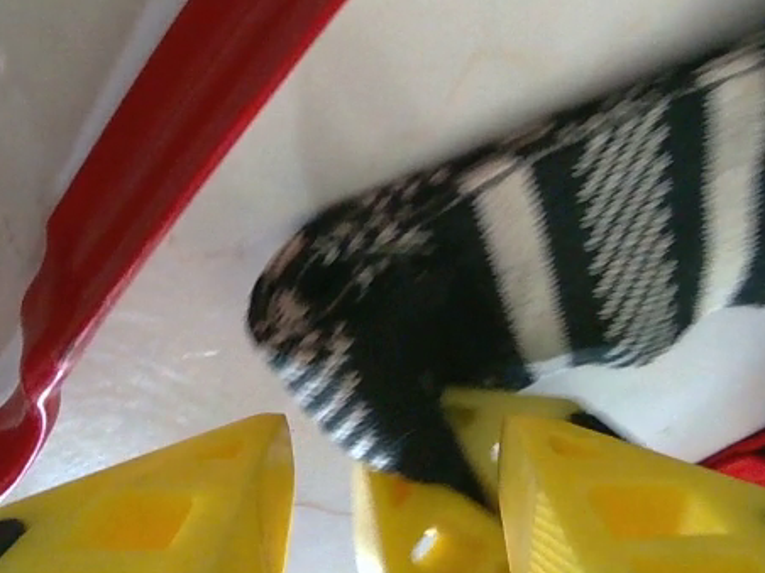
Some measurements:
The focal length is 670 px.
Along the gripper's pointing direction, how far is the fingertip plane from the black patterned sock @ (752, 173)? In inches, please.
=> 1.9 inches
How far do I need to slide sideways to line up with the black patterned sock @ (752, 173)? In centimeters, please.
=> 6.9 centimeters right
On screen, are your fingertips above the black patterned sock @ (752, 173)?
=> no
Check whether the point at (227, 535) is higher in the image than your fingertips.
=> no
